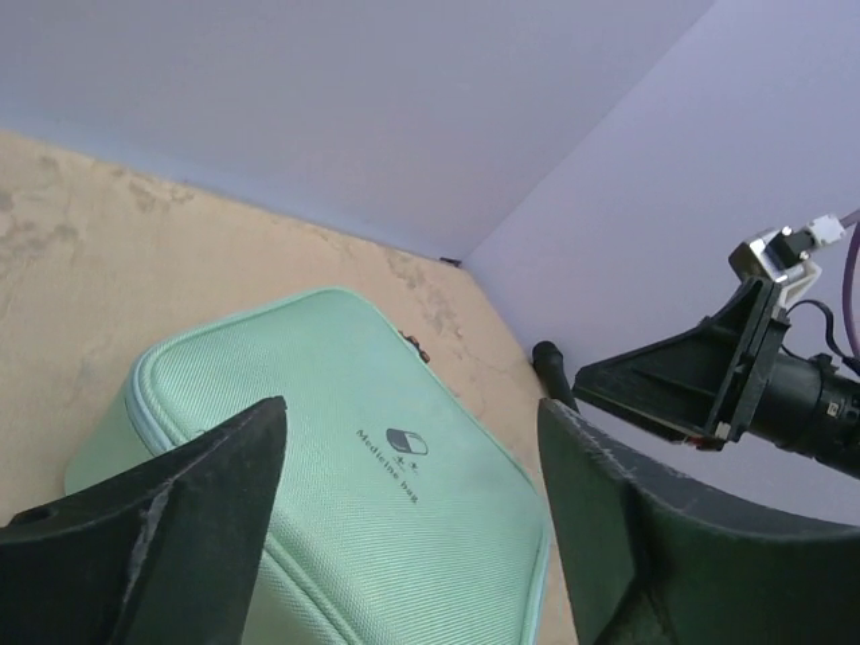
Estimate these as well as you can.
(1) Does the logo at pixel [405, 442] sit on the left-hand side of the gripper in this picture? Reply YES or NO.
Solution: YES
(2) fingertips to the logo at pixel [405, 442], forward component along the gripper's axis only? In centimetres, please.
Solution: Roughly 8.4 centimetres.
